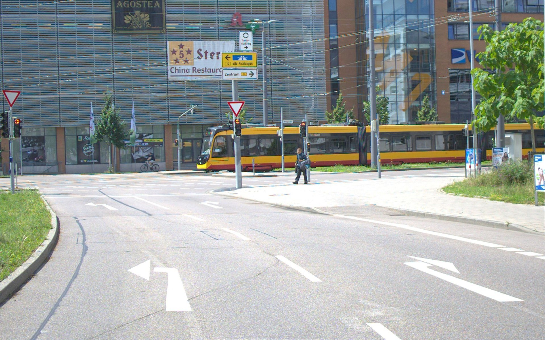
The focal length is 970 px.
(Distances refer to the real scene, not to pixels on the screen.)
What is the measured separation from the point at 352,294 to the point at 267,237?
803 cm

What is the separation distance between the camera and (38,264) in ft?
42.1

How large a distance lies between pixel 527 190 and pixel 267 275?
1600 centimetres

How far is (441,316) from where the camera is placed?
921 centimetres

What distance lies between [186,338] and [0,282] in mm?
3454

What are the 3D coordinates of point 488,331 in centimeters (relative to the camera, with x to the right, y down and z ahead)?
(188, 142, 840)

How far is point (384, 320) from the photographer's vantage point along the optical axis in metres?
8.95

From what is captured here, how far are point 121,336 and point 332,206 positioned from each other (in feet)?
65.8

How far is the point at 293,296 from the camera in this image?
10.7 metres

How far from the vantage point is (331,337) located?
8227 mm

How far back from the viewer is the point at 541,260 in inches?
555

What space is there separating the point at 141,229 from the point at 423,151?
58.0m

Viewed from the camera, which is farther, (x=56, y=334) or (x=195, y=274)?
(x=195, y=274)

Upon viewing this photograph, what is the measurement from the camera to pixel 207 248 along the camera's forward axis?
16.4m

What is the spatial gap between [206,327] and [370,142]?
219 ft

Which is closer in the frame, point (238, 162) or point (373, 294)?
point (373, 294)

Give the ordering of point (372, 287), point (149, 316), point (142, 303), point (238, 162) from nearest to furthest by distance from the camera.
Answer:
point (149, 316), point (142, 303), point (372, 287), point (238, 162)

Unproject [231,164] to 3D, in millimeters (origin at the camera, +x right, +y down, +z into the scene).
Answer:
(-2827, -166, 70045)

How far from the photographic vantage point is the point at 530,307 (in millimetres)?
9703

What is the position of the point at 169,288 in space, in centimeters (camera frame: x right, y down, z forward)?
(-120, 144, 1149)

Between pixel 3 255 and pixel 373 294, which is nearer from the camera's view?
pixel 373 294

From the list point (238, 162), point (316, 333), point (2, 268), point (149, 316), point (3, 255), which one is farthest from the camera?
point (238, 162)

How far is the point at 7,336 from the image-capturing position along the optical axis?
27.5 feet
